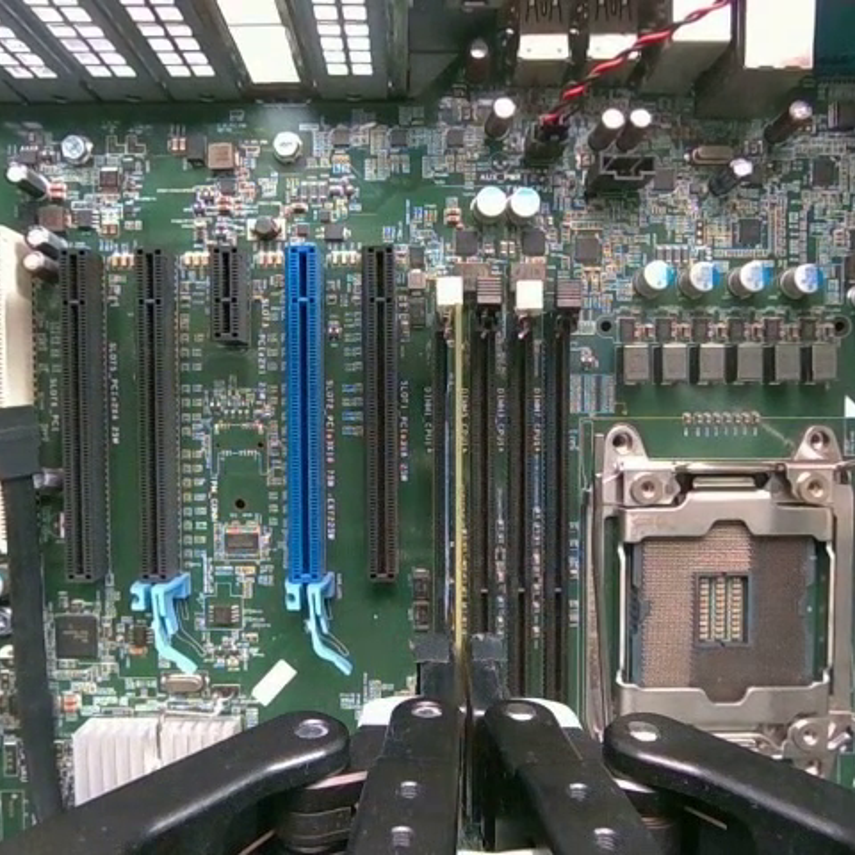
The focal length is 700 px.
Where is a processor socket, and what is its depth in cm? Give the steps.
Pixel: (724, 556)
Endpoints: (589, 596), (854, 598)
Span in pixels = sqrt((854 - 589)^2 + (598 - 596)^2) = 265 px
Physical span ≈ 7.7 cm
Distance = focal length * physical span / span in pixels = 700 * 7.7 / 265 = 20.3 cm
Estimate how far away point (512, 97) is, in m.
0.196
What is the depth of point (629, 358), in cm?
19.5
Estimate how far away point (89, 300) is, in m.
0.192
